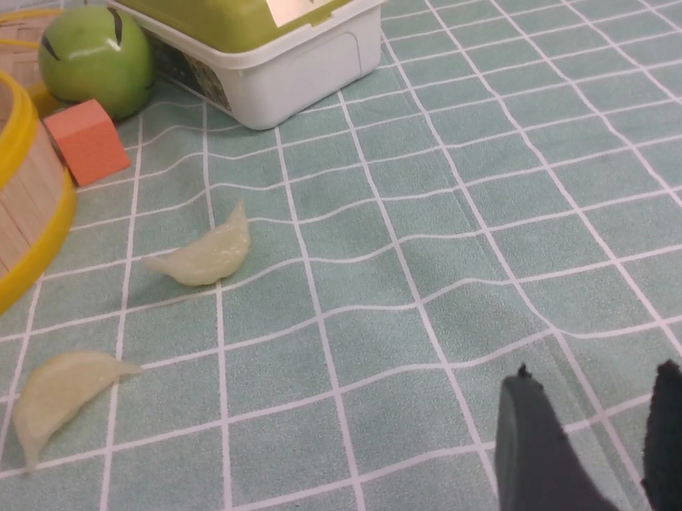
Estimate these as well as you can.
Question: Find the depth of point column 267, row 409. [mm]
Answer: Approximately 266 millimeters

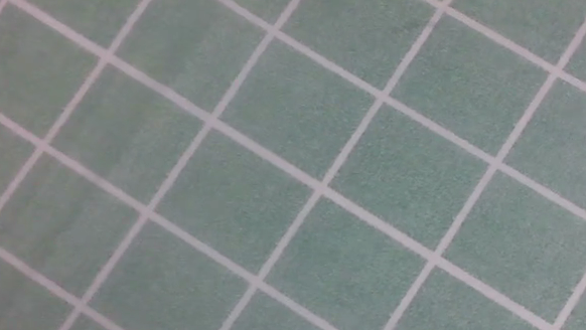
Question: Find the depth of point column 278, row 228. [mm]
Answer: Approximately 328 millimeters

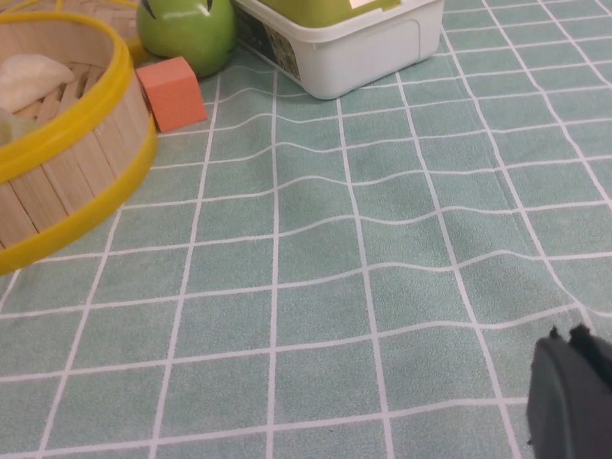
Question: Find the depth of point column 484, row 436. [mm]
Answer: Approximately 223 millimeters

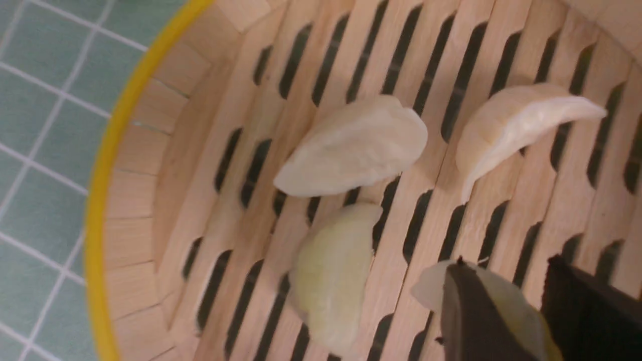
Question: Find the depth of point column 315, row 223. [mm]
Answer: Approximately 192 millimeters

